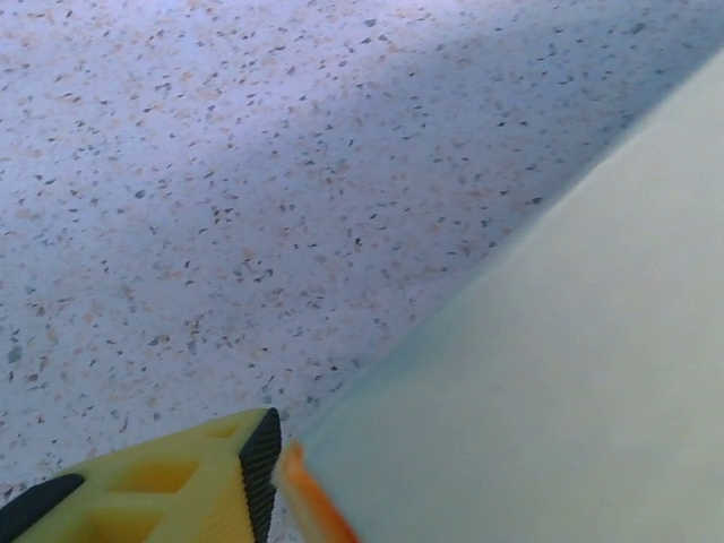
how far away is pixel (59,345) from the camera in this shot 14 centimeters.
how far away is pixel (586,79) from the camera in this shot 17 centimeters.
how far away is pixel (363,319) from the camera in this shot 14 centimeters.
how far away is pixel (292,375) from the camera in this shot 14 centimeters.
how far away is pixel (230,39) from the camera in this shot 17 centimeters.
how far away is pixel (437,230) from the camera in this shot 15 centimeters.
